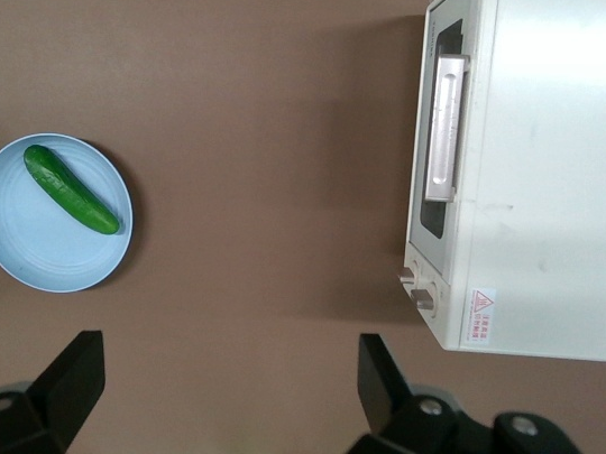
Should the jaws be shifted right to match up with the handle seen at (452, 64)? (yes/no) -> Yes
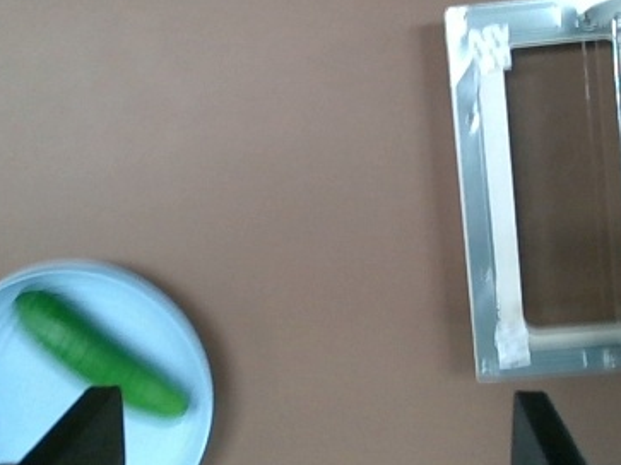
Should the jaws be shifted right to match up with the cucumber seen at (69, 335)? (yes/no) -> No
